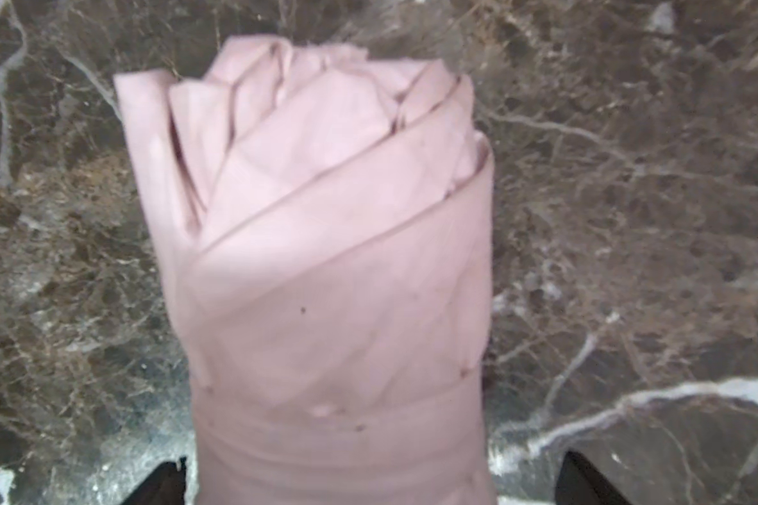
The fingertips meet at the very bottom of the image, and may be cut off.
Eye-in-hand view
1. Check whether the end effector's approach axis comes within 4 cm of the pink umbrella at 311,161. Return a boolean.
false
